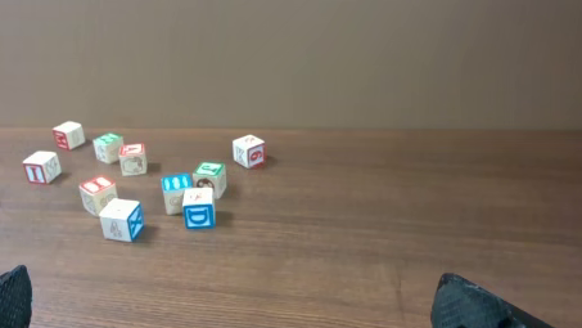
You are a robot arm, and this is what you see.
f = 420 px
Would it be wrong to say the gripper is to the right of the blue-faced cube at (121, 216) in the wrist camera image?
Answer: No.
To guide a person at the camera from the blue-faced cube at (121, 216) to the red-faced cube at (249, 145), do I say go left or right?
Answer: Right.
